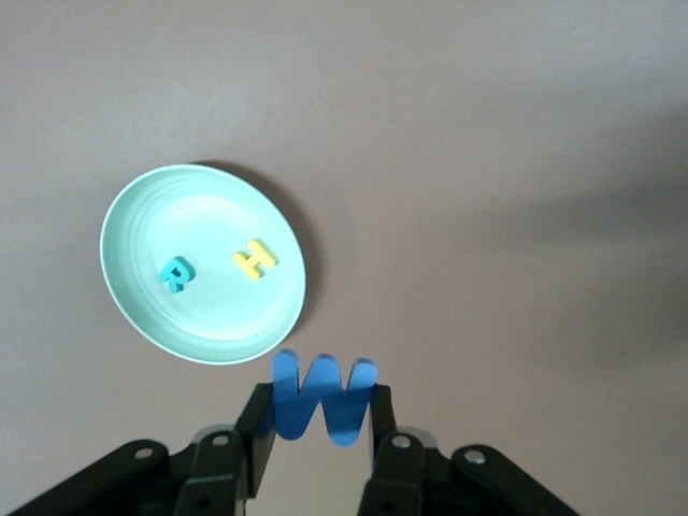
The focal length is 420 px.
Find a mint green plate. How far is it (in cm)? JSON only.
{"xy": [195, 214], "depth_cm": 39.1}
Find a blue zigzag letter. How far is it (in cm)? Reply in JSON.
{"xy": [295, 405], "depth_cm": 15.5}
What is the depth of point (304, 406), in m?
0.16
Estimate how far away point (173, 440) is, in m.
0.50
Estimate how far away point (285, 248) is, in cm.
38.7
